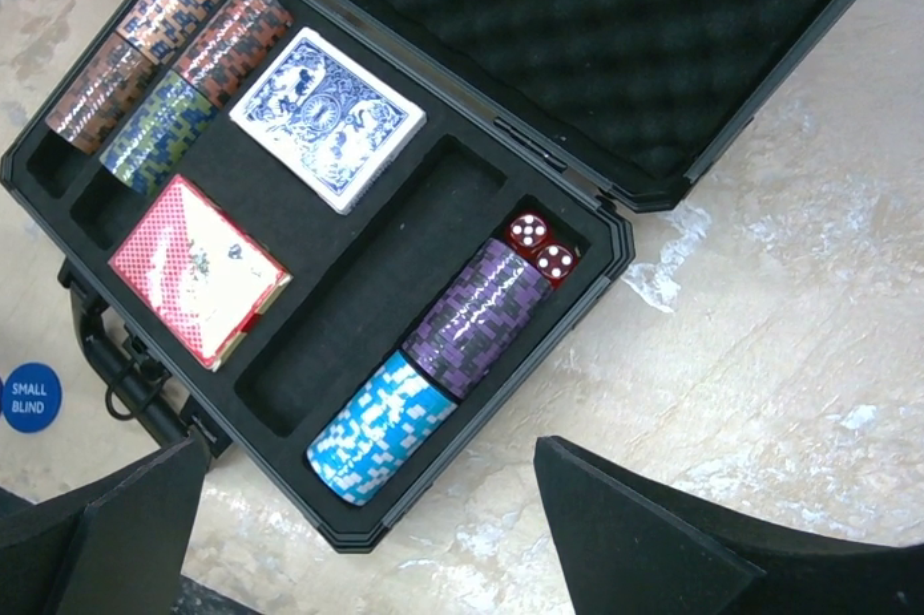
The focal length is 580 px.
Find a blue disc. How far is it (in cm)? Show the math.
Pixel: (29, 396)
Edge pixels: (31, 363), (31, 432)
Span in pixels = 432 - 363 = 69 px
True span: about 4.8 cm
Distance from the camera = focal length * true span / span in pixels = 580 * 4.8 / 69 = 40.3 cm
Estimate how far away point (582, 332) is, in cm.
31.3
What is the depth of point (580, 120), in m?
0.276
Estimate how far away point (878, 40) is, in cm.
29.4
